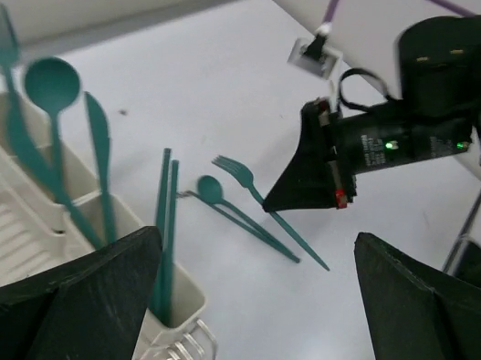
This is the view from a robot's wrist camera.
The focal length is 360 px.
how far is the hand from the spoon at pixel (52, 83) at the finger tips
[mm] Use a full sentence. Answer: The Euclidean distance from the gripper fingertips to the spoon at pixel (52, 83) is 244 millimeters.
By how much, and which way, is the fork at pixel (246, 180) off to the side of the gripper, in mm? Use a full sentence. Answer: To be in line with the fork at pixel (246, 180), the fingertips should slide 21 millimeters to the left.
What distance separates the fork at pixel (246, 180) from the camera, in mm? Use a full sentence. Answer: In this image, the depth of the fork at pixel (246, 180) is roughly 399 millimeters.
